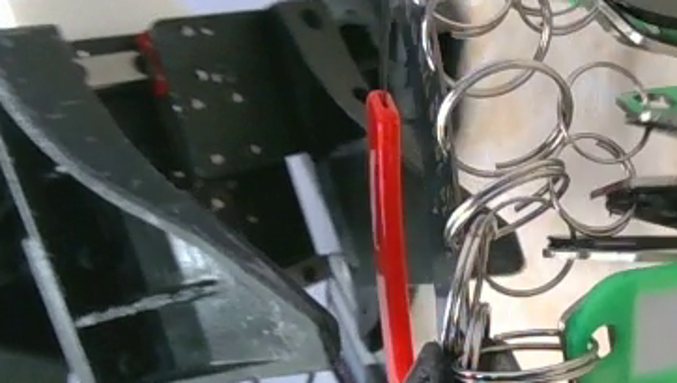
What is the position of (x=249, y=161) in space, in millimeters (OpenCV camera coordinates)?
(-26, -9, 261)

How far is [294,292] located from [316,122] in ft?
0.30

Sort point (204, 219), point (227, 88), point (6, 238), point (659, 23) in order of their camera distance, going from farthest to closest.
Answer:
point (6, 238), point (227, 88), point (204, 219), point (659, 23)

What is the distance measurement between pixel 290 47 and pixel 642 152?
4.61 inches

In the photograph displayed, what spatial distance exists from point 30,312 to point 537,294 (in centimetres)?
19.8

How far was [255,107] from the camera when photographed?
0.27m

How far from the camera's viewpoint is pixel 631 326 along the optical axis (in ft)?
0.48

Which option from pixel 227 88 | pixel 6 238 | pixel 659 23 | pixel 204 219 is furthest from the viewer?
pixel 6 238

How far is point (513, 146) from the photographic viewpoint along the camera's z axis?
379 millimetres

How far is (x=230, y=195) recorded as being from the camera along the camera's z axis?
263mm

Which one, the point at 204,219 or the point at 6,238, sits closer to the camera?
the point at 204,219

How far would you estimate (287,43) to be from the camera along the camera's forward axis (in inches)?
10.68

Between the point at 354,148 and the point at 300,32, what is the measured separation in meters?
0.04

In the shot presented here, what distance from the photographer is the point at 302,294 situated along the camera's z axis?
0.610ft

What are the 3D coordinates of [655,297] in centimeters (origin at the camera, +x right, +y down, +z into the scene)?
(6.1, 2.0, 14.7)

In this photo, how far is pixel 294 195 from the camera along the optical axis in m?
0.28

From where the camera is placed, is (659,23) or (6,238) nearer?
(659,23)

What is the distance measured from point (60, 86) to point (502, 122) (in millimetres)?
219

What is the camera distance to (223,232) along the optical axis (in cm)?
19.9

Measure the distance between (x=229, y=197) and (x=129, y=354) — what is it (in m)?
0.06

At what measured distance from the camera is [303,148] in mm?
272

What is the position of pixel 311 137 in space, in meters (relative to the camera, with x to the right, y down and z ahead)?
(-0.008, -0.017, 0.270)
